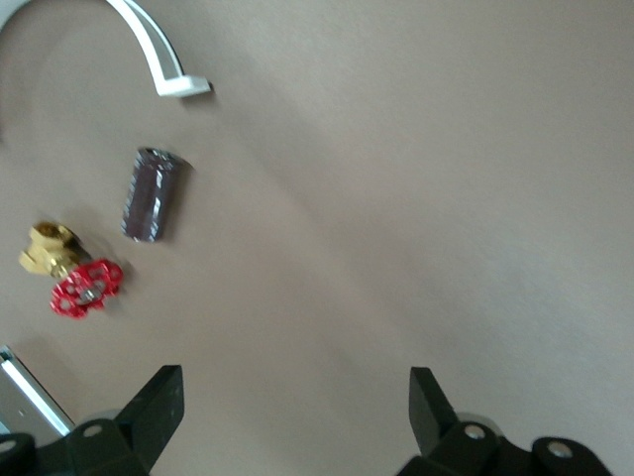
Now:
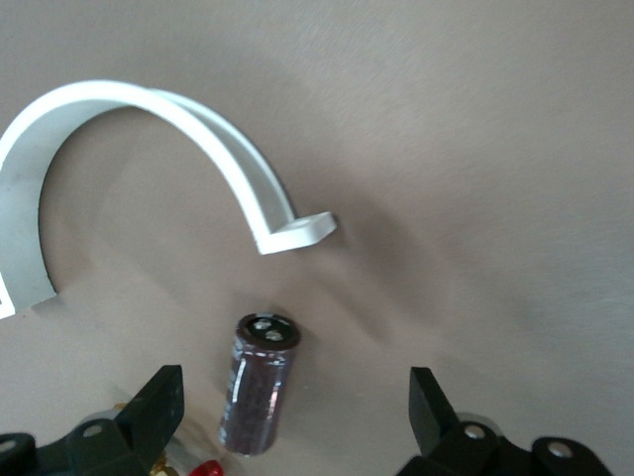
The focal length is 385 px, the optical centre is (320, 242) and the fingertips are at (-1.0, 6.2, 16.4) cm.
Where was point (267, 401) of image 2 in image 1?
[155, 197]
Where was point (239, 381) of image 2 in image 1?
[136, 181]
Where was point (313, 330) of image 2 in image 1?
[193, 164]
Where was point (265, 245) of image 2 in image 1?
[161, 88]
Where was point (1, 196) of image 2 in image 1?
out of view
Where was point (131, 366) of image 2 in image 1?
[54, 192]
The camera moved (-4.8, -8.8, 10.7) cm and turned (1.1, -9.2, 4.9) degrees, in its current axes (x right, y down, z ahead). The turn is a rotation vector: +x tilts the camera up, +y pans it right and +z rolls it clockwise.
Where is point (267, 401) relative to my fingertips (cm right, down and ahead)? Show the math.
Same point in image 1: (155, 197)
Lens distortion: small
Without the rotation = (155, 197) rotated by (-1.1, 9.2, -4.9) degrees = (221, 218)
Disparity in y = 218 - 401 = -183 px
Pixels from centre = 218 - 242 = -24 px
Depth = (focal length * move down - pixels from centre * move ahead) / disparity = (385 * (-8.8) - (-24) * 10.7) / (-183) = (-3388 - (-256.8)) / (-183) = -3131.2 / (-183) = 17.1 cm
Right of the camera = (x - centre x) * depth / focal length = (267 - 320) * 17.1 / 385 = -2.4 cm
Down from the camera = (y - centre y) * depth / focal length = (401 - 242) * 17.1 / 385 = 7.1 cm
Offset = (right, down, depth) - fingertips = (-2.4, 7.1, 17.1) - (-1.0, 6.2, 16.4) = (-1.4, 0.9, 0.7) cm
Is that point where the fingertips would close? maybe
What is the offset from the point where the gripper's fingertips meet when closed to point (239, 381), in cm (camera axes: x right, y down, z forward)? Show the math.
Same point in image 1: (136, 181)
Lens distortion: small
Without the rotation = (136, 181) rotated by (-1.1, 9.2, -4.9) degrees = (204, 204)
Disparity in y = 204 - 381 = -177 px
Pixels from centre = 204 - 242 = -38 px
Depth = (focal length * move down - pixels from centre * move ahead) / disparity = (385 * (-8.8) - (-38) * 10.7) / (-177) = (-3388 - (-406.6)) / (-177) = -2981.4 / (-177) = 16.8 cm
Right of the camera = (x - centre x) * depth / focal length = (239 - 320) * 16.8 / 385 = -3.5 cm
Down from the camera = (y - centre y) * depth / focal length = (381 - 242) * 16.8 / 385 = 6.1 cm
Offset = (right, down, depth) - fingertips = (-3.5, 6.1, 16.8) - (-1.0, 6.2, 16.4) = (-2.5, -0.1, 0.4) cm
Is that point where the fingertips would close? maybe
